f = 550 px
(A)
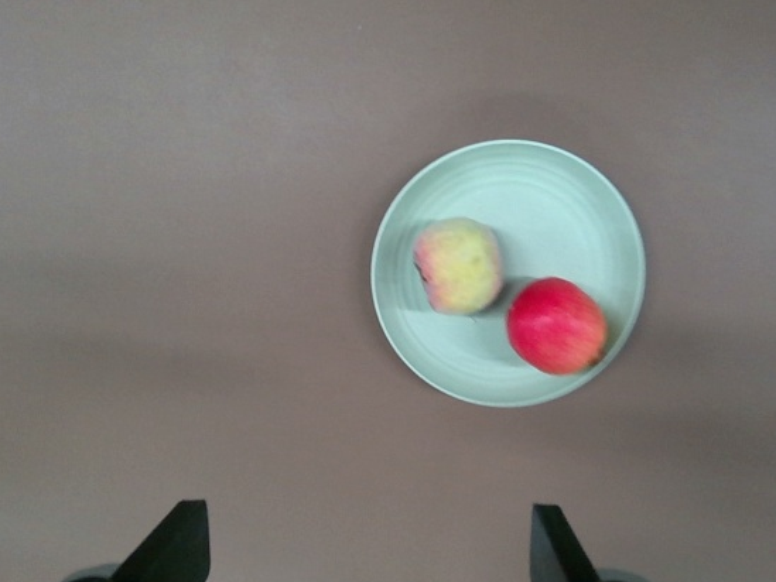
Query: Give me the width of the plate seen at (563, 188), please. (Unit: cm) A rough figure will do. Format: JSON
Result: {"value_cm": 23}
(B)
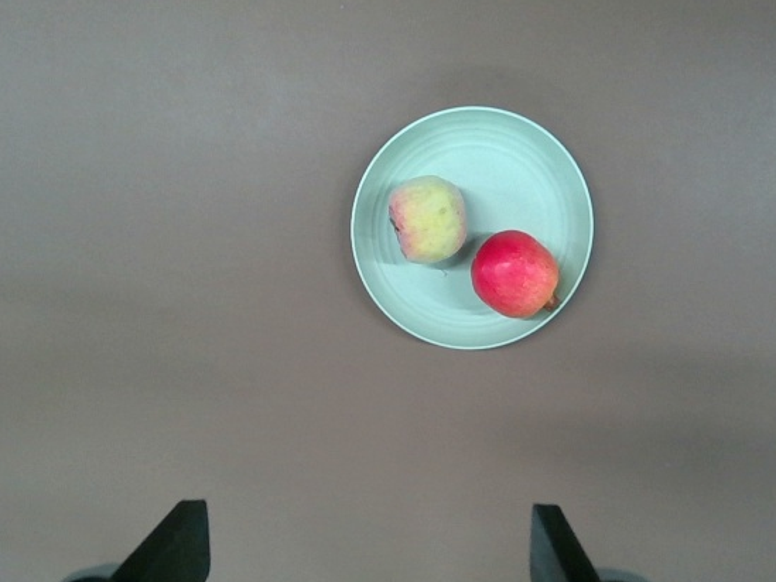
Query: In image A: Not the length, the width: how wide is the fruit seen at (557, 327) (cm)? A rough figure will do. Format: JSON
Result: {"value_cm": 8}
